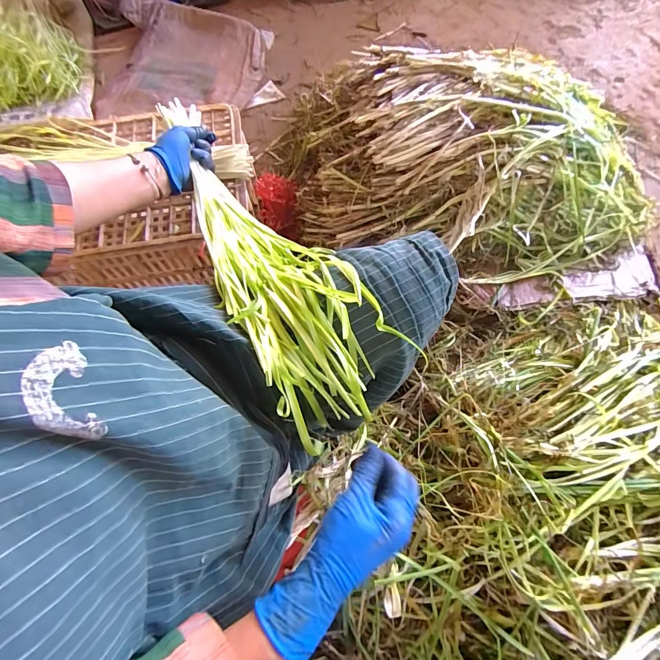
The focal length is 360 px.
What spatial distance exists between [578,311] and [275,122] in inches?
36.25

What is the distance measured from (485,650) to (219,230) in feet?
2.131

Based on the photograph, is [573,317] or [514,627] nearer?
[514,627]

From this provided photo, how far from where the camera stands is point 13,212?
31.3 centimetres

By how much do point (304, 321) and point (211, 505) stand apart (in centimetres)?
18.7

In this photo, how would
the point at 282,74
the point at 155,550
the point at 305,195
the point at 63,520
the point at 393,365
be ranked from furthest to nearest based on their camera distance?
the point at 282,74 > the point at 305,195 > the point at 393,365 > the point at 155,550 > the point at 63,520

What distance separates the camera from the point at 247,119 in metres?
1.059

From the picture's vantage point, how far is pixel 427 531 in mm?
475

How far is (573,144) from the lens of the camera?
1.986ft

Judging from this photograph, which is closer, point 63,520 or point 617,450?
point 63,520

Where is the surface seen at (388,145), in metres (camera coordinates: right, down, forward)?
(0.091, -0.288, 0.567)

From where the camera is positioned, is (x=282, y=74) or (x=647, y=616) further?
(x=282, y=74)

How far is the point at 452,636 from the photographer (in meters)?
0.478

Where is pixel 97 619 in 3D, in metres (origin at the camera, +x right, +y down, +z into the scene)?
(-0.134, 0.167, 0.209)

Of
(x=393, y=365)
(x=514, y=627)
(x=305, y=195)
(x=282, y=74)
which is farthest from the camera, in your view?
(x=282, y=74)

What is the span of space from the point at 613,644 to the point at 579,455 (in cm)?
23.0

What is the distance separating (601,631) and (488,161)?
669 millimetres

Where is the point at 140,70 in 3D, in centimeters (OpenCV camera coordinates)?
(-58.9, -80.6, 112.7)

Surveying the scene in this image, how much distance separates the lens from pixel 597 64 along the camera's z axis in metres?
1.093

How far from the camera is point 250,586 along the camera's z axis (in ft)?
1.154

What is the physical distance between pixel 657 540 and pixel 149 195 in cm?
80.6

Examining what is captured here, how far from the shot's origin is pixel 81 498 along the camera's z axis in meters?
0.205

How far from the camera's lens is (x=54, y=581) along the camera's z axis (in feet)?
0.600
